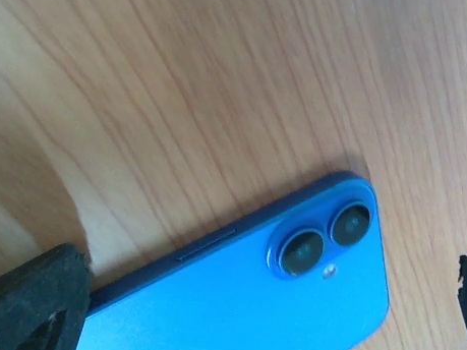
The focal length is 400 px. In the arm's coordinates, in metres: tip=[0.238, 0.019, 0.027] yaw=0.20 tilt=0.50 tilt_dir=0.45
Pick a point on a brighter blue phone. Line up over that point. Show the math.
Brighter blue phone: pixel (251, 305)
Going straight down, the gripper lands at: (246, 235)
Error right in the image ≈ 0.001 m
Error up in the image ≈ -0.024 m
Image right, in the arm's axes = (cos(yaw), sin(yaw)) = (cos(0.20), sin(0.20)) = (0.980, 0.199)
Image up, in the arm's axes = (-sin(yaw), cos(yaw)) = (-0.199, 0.980)
Move = error right × image right + error up × image up = 0.001 × (0.980, 0.199) + (-0.024) × (-0.199, 0.980) = (0.006, -0.023) m
Goal = tip + move = (0.238, 0.019) + (0.006, -0.023) = (0.244, -0.004) m
Length of the move = √(0.006² + (-0.023)²) = 0.024 m
Lined up before the move (within 0.02 m)? 0.024 ≥ 0.02, so no
